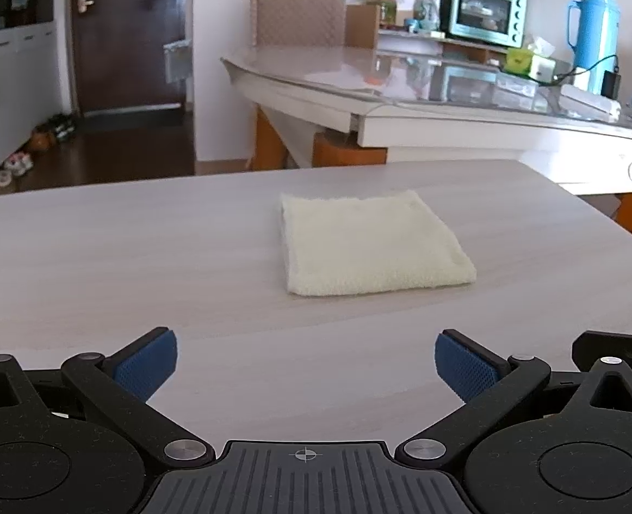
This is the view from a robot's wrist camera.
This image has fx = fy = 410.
Operator: Point column 496, row 185 from point column 125, row 501, distance (cm)? A rough figure will do. Don't use digits.
Robot: Fifty-five centimetres
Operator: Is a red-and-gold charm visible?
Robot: Nope
Operator: Check if point column 531, row 135 is closer to camera than the teal oven. Don't guess: give 'can't see it' if it isn't shown.
Robot: Yep
Operator: Which is closer to the camera if you compare the pale wood table @ column 86, row 255 and point column 115, row 89? Don't guess: give 'can't see it' if it isn't shown.
Robot: The pale wood table @ column 86, row 255
Operator: Compute the depth of the chair @ column 298, row 18 in camera coordinates. Answer in cm. A rough figure will do. Don't use digits. Don't guess: give 'can't see it' if it isn't shown.
Robot: One hundred fifty-three centimetres
Operator: Is the blue thermos at less than 34 centimetres from the camera? Don't guess: give 'can't see it' if it isn't shown.
Robot: Nope
Operator: is the camera less than 30 centimetres away from point column 415, row 111
Robot: Nope
